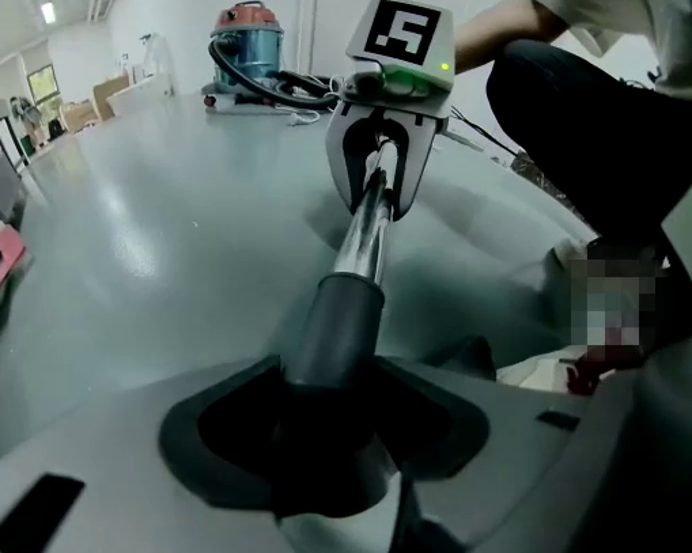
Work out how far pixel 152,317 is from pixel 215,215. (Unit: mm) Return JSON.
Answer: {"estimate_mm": 156}
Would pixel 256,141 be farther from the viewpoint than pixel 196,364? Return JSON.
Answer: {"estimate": true}
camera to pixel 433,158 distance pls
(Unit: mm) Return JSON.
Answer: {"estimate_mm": 492}
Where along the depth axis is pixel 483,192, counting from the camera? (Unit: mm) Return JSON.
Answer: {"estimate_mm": 427}
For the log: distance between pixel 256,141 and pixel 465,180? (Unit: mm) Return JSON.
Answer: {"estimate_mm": 526}
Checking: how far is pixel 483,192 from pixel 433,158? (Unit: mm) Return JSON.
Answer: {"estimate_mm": 166}
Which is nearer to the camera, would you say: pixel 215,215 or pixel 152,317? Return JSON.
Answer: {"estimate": "pixel 152,317"}
